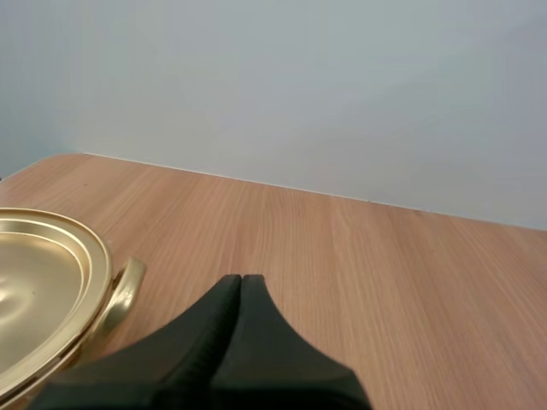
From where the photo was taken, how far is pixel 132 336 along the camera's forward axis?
0.821 ft

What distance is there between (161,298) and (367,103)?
33.8 centimetres

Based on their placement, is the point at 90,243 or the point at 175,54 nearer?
the point at 90,243

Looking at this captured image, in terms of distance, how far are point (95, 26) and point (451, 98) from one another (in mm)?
455

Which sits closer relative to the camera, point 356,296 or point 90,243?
point 90,243

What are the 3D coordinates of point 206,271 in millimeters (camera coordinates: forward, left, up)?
(322, 71, -65)

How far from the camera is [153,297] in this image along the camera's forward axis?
0.285 metres

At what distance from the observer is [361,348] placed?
272 mm

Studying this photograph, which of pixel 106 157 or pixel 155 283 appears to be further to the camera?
pixel 106 157

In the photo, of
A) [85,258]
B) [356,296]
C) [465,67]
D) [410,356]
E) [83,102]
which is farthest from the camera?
[83,102]

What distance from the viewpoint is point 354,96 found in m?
0.429

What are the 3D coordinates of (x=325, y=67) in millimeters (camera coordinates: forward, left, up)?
(413, -57, 171)

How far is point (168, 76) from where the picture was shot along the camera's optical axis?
0.432 metres

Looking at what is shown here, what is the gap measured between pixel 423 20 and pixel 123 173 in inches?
16.92

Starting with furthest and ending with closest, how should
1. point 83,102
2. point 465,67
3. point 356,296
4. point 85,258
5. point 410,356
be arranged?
point 83,102 > point 465,67 > point 356,296 > point 410,356 > point 85,258

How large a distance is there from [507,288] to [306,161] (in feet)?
0.953

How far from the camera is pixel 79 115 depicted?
1.547 ft

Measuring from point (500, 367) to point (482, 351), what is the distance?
0.054 ft

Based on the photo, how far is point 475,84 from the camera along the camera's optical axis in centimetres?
41.1

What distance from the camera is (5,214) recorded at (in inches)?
9.30

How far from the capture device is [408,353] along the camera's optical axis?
27.4 centimetres

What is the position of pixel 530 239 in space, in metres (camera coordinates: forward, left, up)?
(0.474, -0.362, -0.051)

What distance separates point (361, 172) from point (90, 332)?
1.303 ft
